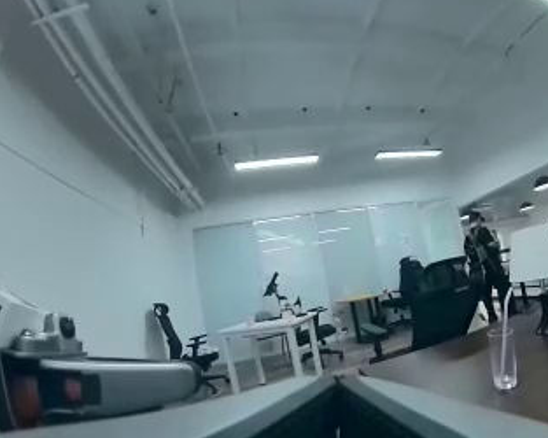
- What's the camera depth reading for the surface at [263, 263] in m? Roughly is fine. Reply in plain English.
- The camera is separated from the surface at [263, 263] by 4.7 m.
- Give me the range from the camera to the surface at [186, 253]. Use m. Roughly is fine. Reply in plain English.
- The distance from the camera to the surface at [186, 253] comes out to 4.8 m.
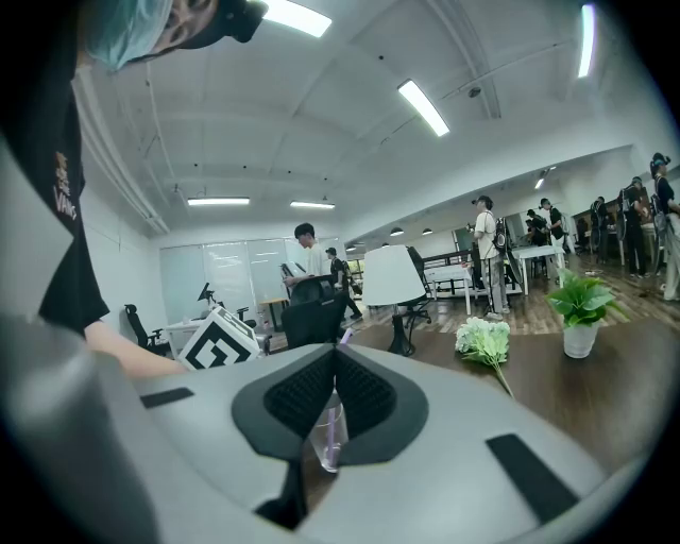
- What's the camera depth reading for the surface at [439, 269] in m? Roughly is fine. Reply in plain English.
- The camera is separated from the surface at [439, 269] by 2.6 m.
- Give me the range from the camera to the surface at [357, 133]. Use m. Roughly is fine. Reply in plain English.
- The distance from the camera to the surface at [357, 133] comes out to 2.7 m.
